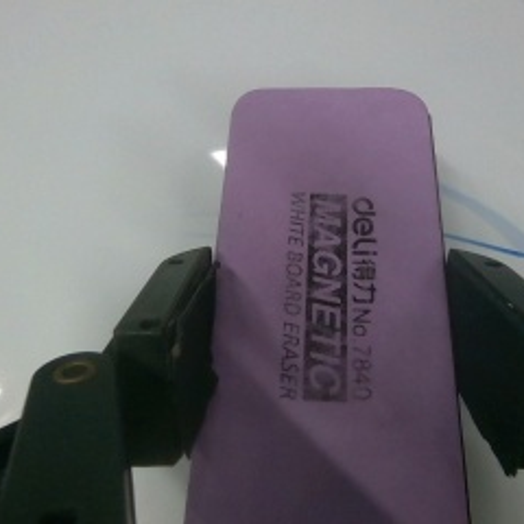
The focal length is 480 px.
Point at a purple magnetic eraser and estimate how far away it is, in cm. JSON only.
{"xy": [328, 446], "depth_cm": 7.7}
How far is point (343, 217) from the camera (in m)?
0.092
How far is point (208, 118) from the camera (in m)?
0.155
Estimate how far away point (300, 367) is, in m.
0.081
